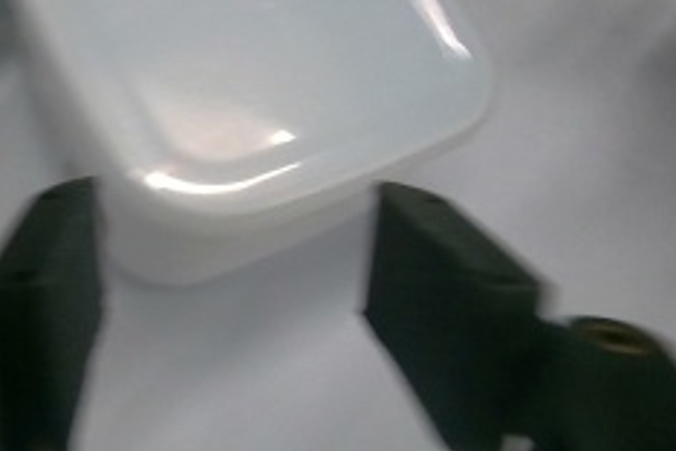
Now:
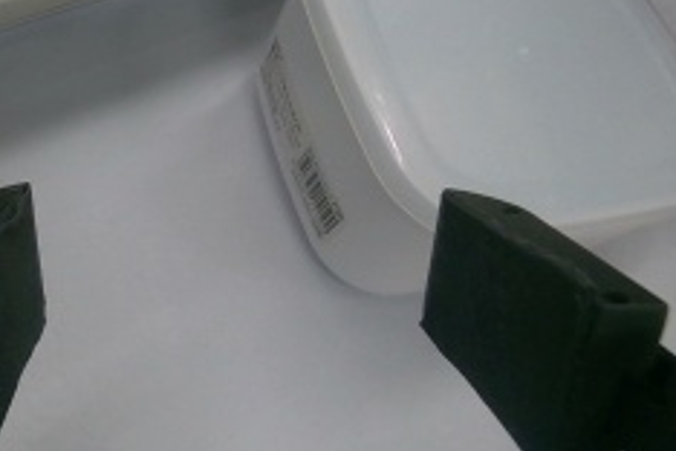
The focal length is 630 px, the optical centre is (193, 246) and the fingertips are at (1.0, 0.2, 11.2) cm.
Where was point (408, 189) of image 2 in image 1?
[158, 200]
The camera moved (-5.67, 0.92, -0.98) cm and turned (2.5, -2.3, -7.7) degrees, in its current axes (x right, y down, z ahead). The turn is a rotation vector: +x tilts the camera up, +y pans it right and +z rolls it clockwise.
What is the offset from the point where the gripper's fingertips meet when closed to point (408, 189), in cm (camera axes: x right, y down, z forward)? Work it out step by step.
Same point in image 1: (158, 200)
Lens distortion: small
Without the rotation = (158, 200) rotated by (-2.5, 2.3, 7.7) degrees = (188, 225)
Disparity in x = 188 − 408 = -220 px
Pixels from centre = 188 − 193 = -5 px
Depth = (focal length × move right − pixels from centre × move ahead) ÷ disparity = (630 × (-5.67) − (-5) × (-0.98)) ÷ (-220) = (-3572.1 − 4.9) ÷ (-220) = -3577 ÷ (-220) = 16.3 cm
Right of the camera = (x − centre x) × depth ÷ focal length = (408 − 193) × 16.3 ÷ 630 = 5.6 cm
Down from the camera = (y − centre y) × depth ÷ focal length = (189 − 246) × 16.3 ÷ 630 = -1.5 cm
Offset = (right, down, depth) − fingertips = (5.6, -1.5, 16.3) − (1.0, 0.2, 11.2) = (4.6, -1.7, 5.1) cm
Is that point where the fingertips would close? no
